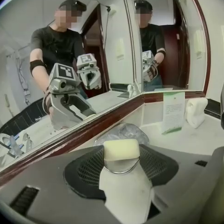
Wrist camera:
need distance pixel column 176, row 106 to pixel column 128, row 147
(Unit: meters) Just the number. 0.216
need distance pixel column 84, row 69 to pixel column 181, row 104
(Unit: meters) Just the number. 0.416
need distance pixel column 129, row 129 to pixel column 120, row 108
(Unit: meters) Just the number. 0.056
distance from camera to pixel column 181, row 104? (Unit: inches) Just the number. 6.6
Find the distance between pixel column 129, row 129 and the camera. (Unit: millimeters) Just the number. 158
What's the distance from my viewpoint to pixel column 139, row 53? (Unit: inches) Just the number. 5.7
